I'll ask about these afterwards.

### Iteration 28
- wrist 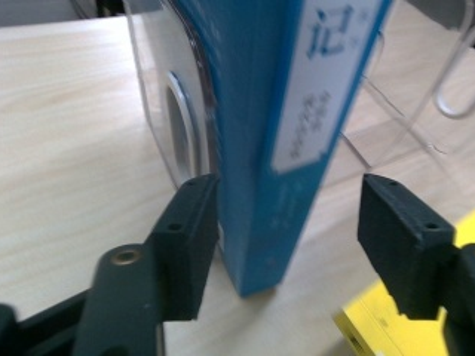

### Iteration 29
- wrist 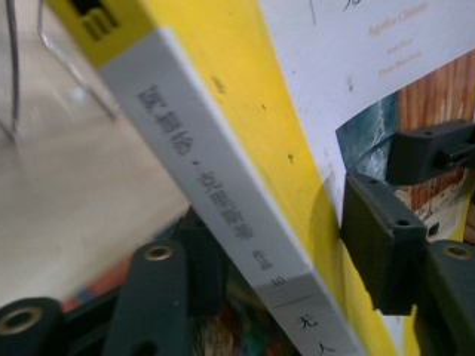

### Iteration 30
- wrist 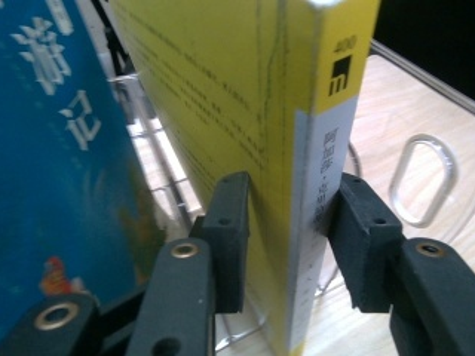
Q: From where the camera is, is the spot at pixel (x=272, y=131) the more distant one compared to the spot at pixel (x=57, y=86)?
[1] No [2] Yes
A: 1
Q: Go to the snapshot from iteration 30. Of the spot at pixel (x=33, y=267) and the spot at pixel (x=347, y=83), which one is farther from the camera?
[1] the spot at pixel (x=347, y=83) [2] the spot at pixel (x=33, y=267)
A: 2
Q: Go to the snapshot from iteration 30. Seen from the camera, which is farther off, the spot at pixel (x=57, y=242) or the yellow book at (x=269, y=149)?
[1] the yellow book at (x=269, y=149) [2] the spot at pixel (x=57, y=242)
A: 2
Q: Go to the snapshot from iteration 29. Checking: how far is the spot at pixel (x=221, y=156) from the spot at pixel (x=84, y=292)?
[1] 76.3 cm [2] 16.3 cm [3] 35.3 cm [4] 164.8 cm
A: 2
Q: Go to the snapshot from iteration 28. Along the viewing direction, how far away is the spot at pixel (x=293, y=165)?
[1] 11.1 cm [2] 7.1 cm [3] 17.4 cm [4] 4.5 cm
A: 1
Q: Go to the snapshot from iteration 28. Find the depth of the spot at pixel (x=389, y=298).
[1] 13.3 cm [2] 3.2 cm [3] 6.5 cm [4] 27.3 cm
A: 1
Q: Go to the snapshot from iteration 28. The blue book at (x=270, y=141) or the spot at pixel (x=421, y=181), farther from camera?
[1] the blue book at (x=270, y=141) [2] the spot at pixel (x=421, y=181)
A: 2
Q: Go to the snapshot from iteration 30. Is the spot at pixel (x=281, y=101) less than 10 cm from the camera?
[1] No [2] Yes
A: 2
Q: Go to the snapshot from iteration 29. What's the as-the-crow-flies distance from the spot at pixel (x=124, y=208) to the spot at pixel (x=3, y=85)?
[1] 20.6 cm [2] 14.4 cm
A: 2
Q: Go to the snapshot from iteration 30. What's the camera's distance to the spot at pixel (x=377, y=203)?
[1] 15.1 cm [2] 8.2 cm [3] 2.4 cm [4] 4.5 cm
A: 2
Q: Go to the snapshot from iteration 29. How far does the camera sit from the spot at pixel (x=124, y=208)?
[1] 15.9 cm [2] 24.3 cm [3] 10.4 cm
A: 2
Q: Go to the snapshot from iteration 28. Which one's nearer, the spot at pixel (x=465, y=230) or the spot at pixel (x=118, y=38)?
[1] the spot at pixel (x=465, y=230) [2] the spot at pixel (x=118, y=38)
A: 1
